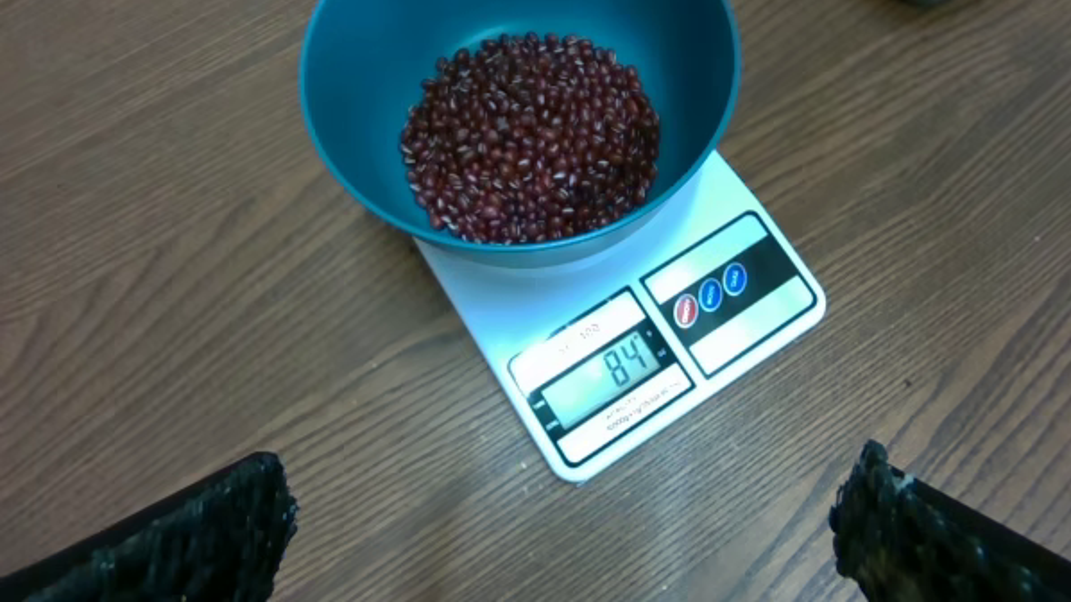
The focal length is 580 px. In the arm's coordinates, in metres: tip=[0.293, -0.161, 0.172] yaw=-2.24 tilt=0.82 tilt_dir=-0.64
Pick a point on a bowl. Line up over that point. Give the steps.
Bowl: pixel (407, 9)
Going straight down, the gripper lands at: (580, 495)
Offset right in the picture ≈ -0.080 m
Offset up in the picture ≈ 0.204 m
Picture right, in the arm's axes = (cos(yaw), sin(yaw)) = (cos(-2.24), sin(-2.24)) = (-0.620, -0.784)
Picture up, in the arm's axes = (-sin(yaw), cos(yaw)) = (0.784, -0.620)
Move = offset right × picture right + offset up × picture up = -0.080 × (-0.620, -0.784) + 0.204 × (0.784, -0.620) = (0.210, -0.064) m
Goal = tip + move = (0.293, -0.161) + (0.210, -0.064) = (0.503, -0.225) m
Length of the move = √(0.210² + (-0.064)²) = 0.220 m
Already lined up (within 0.02 m)? 0.220 ≥ 0.02, so no
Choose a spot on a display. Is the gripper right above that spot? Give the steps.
Display: pixel (622, 362)
Going straight down, the gripper lands at: (580, 495)
Offset right in the picture ≈ 0.019 m
Offset up in the picture ≈ 0.057 m
Picture right, in the arm's axes = (cos(yaw), sin(yaw)) = (cos(-2.24), sin(-2.24)) = (-0.620, -0.784)
Picture up, in the arm's axes = (-sin(yaw), cos(yaw)) = (0.784, -0.620)
Move = offset right × picture right + offset up × picture up = 0.019 × (-0.620, -0.784) + 0.057 × (0.784, -0.620) = (0.033, -0.050) m
Goal = tip + move = (0.293, -0.161) + (0.033, -0.050) = (0.326, -0.211) m
Length of the move = √(0.033² + (-0.050)²) = 0.060 m
Lined up (within 0.02 m)? 0.060 ≥ 0.02, so no
